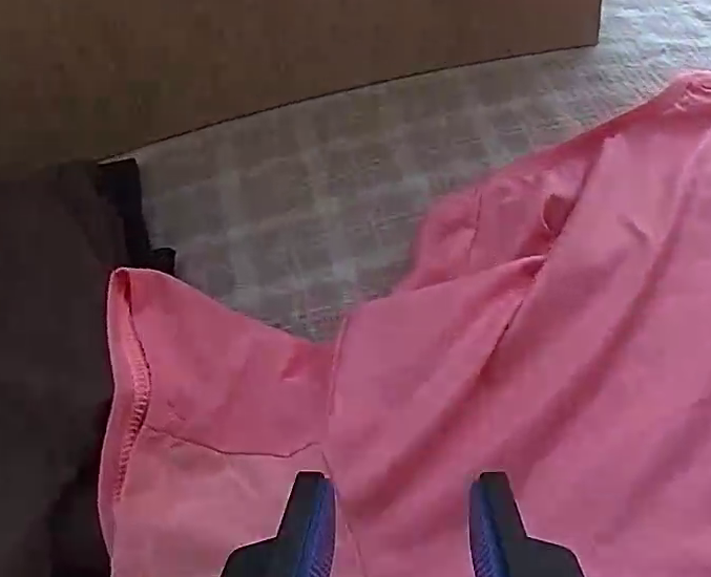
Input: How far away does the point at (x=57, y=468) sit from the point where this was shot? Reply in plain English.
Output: From where the picture was taken, the point at (x=57, y=468) is about 215 mm away.
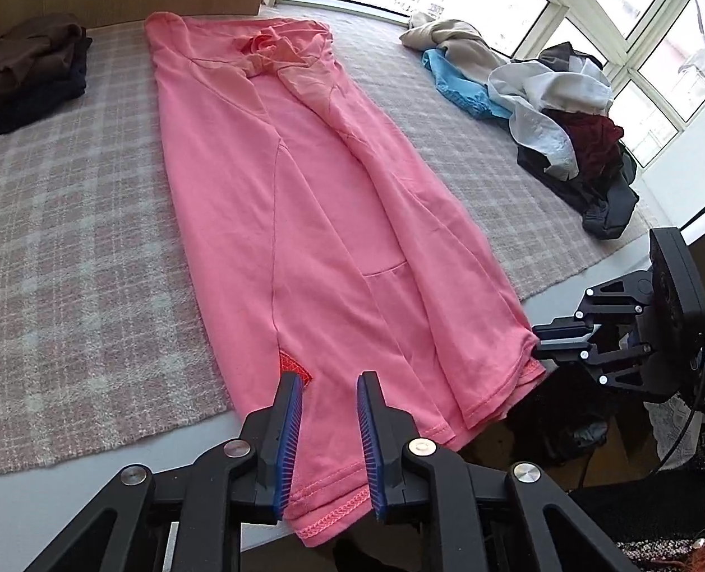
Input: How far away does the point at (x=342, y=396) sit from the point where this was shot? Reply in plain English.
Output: From where the picture was taken, the point at (x=342, y=396) is about 196 mm away.
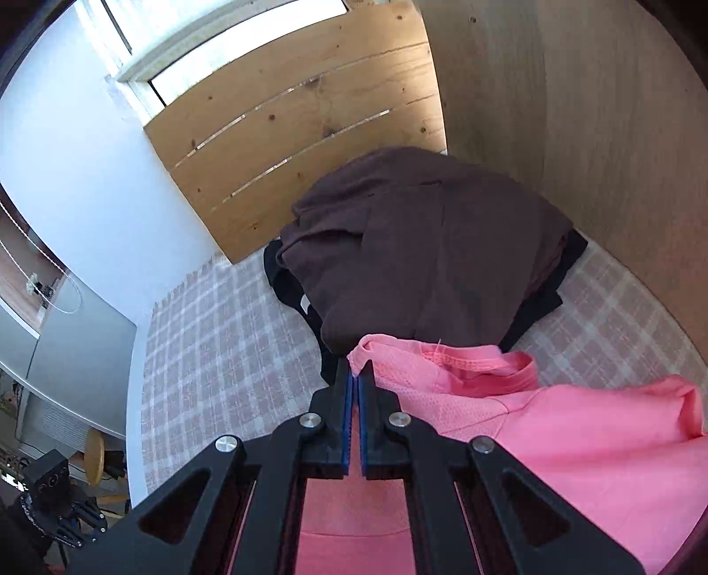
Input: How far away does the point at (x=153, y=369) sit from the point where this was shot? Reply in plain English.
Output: From where the picture was taken, the point at (x=153, y=369) is about 345 mm away.
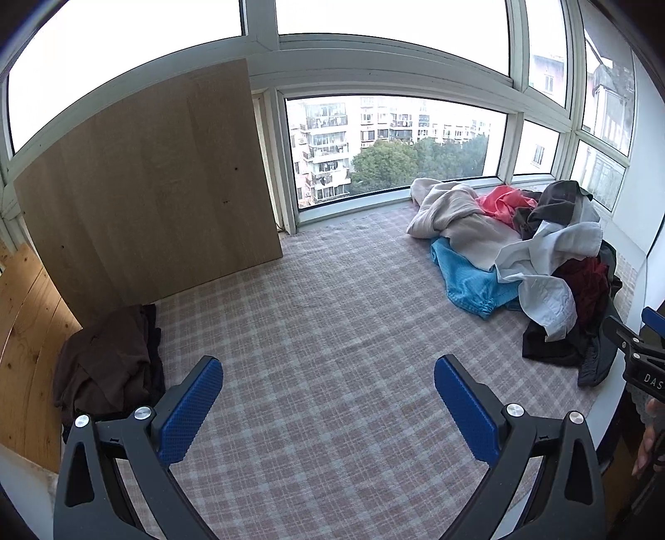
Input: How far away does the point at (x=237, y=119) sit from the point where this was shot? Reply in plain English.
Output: From where the picture was taken, the point at (x=237, y=119) is about 350 mm away.
